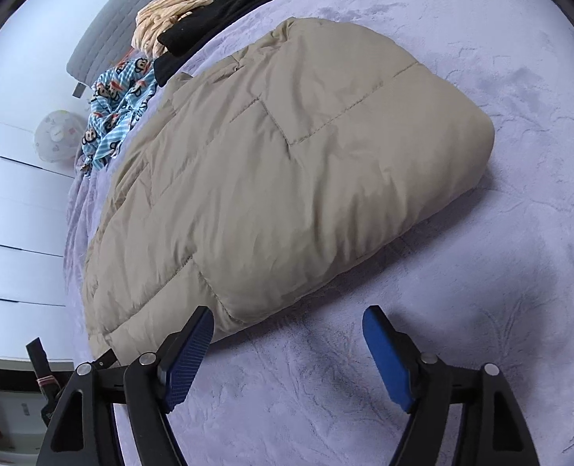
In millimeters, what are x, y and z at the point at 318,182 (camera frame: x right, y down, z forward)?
(14, -24, 111)

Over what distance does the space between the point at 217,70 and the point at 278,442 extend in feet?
1.114

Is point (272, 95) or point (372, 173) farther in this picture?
point (272, 95)

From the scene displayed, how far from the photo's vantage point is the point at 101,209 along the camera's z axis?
0.497 metres

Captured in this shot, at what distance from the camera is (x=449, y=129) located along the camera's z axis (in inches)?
3.25

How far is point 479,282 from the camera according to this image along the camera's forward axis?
0.338 feet

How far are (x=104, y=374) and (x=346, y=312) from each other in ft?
0.457

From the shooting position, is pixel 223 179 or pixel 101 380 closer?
pixel 101 380

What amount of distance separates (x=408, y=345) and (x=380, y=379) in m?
0.067

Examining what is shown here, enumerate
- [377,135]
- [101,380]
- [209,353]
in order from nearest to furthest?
1. [101,380]
2. [377,135]
3. [209,353]

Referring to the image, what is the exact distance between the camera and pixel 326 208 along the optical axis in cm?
10.9

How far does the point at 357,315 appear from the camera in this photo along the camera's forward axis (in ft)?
0.468

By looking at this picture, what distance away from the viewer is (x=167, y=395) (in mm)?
57

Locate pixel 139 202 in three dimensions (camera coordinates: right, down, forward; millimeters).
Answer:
(-131, -29, 187)

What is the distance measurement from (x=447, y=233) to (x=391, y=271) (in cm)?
4.2

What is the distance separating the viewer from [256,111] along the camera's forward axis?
0.458 feet

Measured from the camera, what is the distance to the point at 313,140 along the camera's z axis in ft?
0.382

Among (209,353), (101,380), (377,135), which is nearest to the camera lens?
(101,380)

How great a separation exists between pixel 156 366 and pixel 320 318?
11.4 cm

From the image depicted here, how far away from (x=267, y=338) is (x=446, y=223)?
0.151 metres

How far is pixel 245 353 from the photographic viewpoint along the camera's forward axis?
0.181 meters

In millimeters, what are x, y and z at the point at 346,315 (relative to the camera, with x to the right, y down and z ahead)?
(38, 53, 147)

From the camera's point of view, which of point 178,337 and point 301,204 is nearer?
point 178,337
